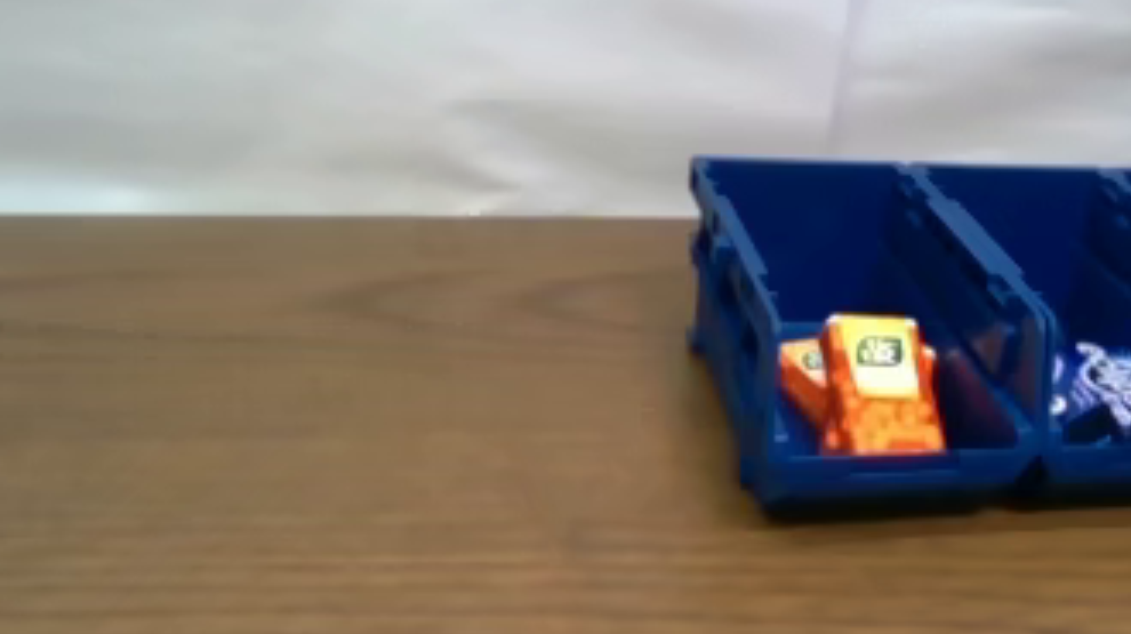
Width of the orange box seen at 882,364 greater than 9 cm? Reply YES or NO. -> NO
What depth does the camera see the orange box seen at 882,364 at in centimeters? -> 41.3
